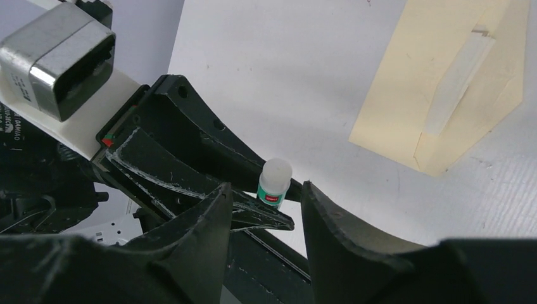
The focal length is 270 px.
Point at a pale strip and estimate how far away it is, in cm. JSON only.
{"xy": [456, 82], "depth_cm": 33.3}
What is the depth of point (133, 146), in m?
0.152
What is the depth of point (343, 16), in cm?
42.9
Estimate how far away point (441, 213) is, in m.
0.342
